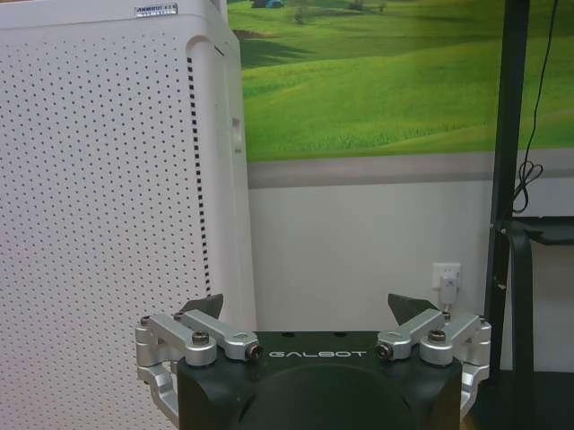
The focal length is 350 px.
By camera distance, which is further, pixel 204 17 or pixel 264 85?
pixel 264 85

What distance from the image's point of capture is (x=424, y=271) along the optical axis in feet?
3.691

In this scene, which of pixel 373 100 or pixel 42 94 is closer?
pixel 42 94

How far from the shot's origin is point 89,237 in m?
0.630

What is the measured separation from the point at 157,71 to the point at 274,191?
602 millimetres

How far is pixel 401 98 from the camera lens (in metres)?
1.031

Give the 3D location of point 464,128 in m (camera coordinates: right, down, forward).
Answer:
(0.512, -0.268, 1.029)

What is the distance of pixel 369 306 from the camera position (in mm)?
1169

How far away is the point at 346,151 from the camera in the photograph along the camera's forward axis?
1078mm

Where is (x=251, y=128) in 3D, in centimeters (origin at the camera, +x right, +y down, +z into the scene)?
(-11.6, -28.1, 108.6)

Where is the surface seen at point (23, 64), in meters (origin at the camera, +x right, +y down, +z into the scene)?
(-0.445, -0.261, 0.585)

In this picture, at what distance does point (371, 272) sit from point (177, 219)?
0.728m

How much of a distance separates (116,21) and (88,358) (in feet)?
2.005

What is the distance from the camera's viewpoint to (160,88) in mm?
572

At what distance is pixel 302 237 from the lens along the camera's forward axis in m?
1.147

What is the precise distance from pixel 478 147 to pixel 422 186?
0.631 ft

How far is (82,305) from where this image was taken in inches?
25.90

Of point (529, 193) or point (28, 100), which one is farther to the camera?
point (529, 193)

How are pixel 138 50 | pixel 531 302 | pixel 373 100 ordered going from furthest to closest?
pixel 373 100 → pixel 531 302 → pixel 138 50

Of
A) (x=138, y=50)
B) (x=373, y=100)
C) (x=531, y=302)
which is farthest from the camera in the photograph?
(x=373, y=100)

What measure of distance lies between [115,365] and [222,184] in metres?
0.410

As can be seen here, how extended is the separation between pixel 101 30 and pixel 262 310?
92.0cm

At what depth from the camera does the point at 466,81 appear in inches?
39.48
